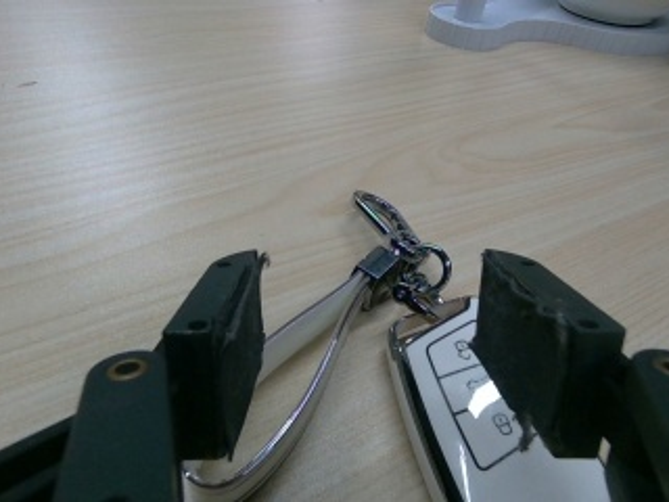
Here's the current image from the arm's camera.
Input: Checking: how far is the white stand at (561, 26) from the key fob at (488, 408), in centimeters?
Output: Looks like 35 cm.
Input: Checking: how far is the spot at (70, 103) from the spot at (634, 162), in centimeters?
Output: Looks like 29 cm.
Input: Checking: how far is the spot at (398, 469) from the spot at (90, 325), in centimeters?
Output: Looks like 10 cm.
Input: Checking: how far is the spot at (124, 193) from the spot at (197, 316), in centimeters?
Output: Looks like 13 cm.
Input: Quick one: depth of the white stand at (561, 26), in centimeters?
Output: The white stand at (561, 26) sits about 35 cm away.
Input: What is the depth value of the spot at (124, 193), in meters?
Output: Maybe 0.18 m.
